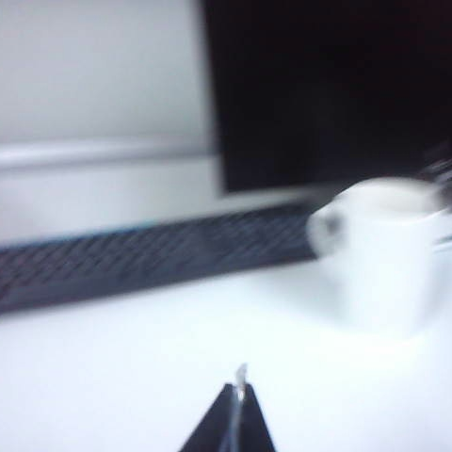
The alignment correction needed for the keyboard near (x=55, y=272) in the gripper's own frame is 21.6cm left and 16.4cm down.
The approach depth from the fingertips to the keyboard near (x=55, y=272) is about 28.1cm.
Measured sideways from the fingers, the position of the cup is 7.8cm right.
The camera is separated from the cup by 32.5cm.
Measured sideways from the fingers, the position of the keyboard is 21.6cm left.
